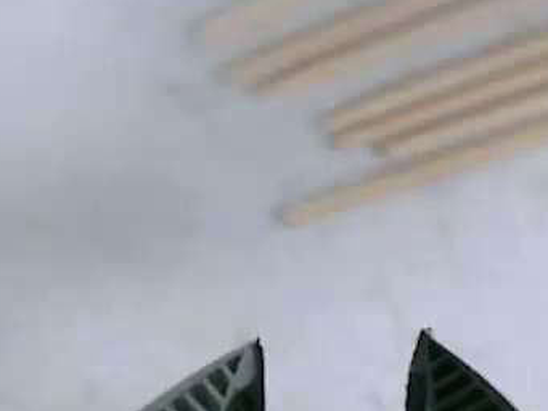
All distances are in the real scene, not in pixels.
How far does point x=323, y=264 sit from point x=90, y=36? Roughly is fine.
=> 0.10 m
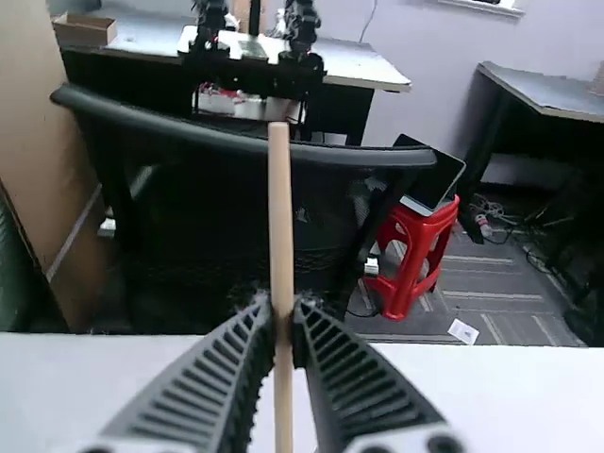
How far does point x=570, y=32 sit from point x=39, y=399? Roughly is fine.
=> 2.55 m
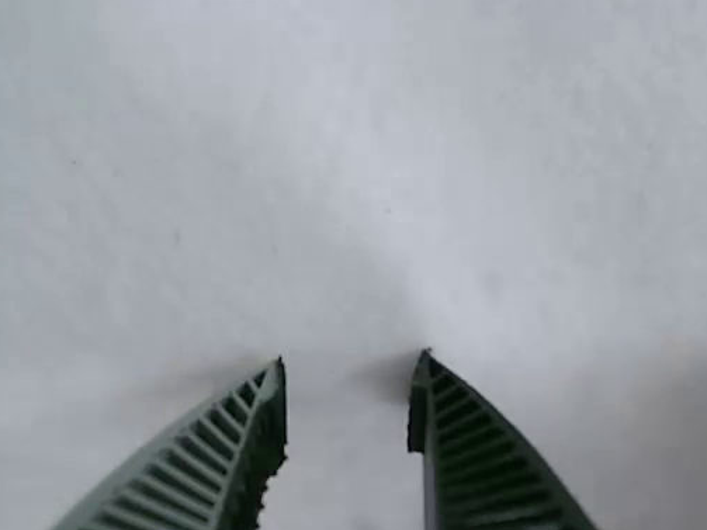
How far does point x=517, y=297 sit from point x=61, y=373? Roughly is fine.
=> 0.09 m
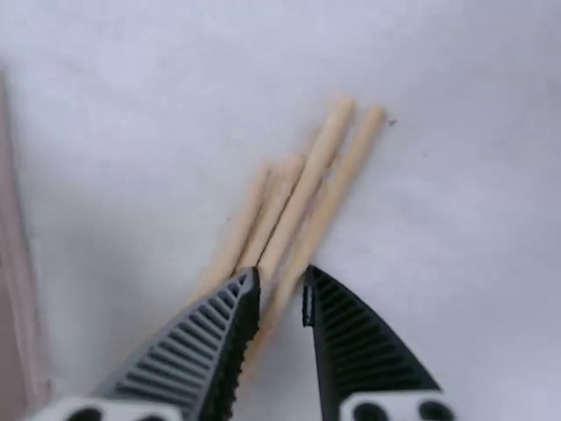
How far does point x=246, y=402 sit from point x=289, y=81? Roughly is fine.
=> 0.12 m
